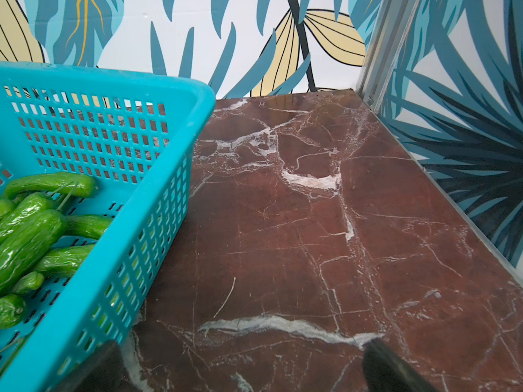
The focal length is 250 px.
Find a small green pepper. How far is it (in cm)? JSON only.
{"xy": [72, 183], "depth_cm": 24.0}
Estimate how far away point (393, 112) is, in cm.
38.0
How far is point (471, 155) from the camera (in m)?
0.268
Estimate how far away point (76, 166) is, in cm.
26.7
